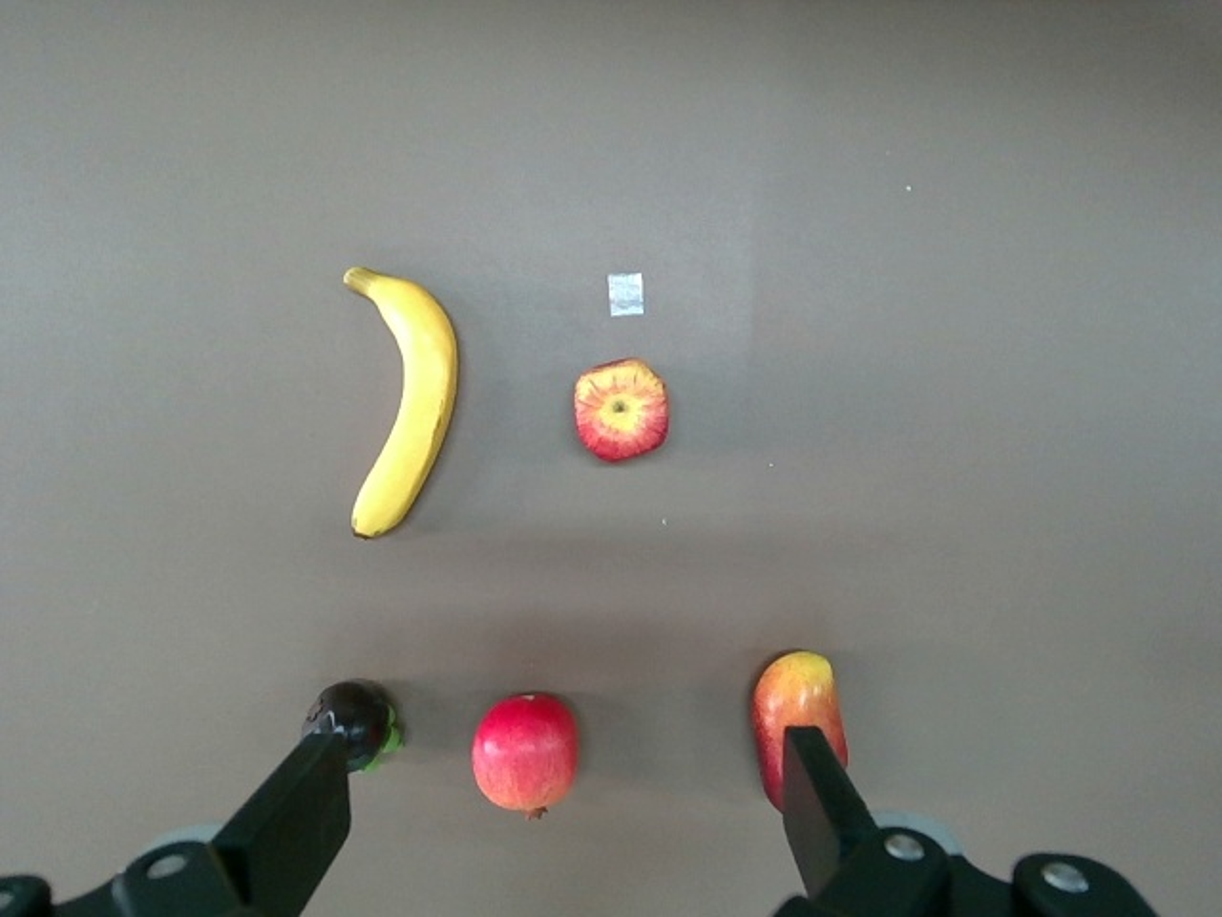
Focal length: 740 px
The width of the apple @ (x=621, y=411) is 6.3 cm.
